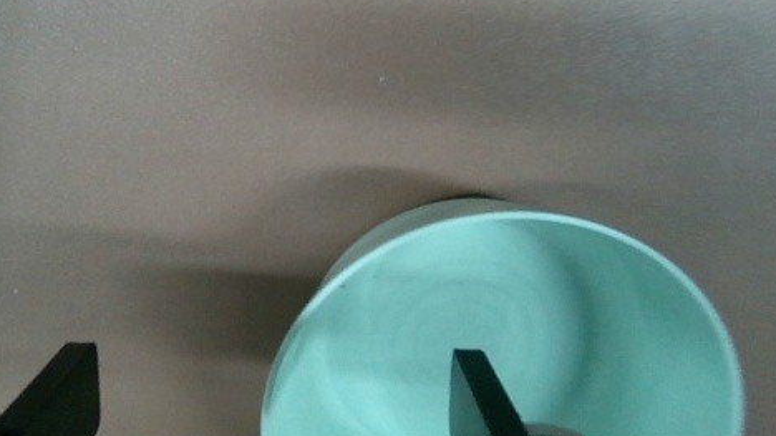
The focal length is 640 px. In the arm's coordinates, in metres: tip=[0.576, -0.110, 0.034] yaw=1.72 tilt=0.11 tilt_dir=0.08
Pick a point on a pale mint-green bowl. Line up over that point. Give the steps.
Pale mint-green bowl: at (557, 319)
Spot straight below the gripper: (274, 387)
Error right in the picture ≈ 0.086 m
Error up in the picture ≈ -0.002 m
Picture right, in the arm's axes = (cos(yaw), sin(yaw)) = (cos(1.72), sin(1.72)) = (-0.149, 0.989)
Picture up, in the arm's axes = (-sin(yaw), cos(yaw)) = (-0.989, -0.149)
Move = error right × picture right + error up × picture up = 0.086 × (-0.149, 0.989) + (-0.002) × (-0.989, -0.149) = (-0.011, 0.085) m
Goal = tip + move = (0.576, -0.110) + (-0.011, 0.085) = (0.565, -0.025) m
Length of the move = √((-0.011)² + 0.085²) = 0.086 m
Lined up before the move (within 0.02 m)? 0.086 ≥ 0.02, so no
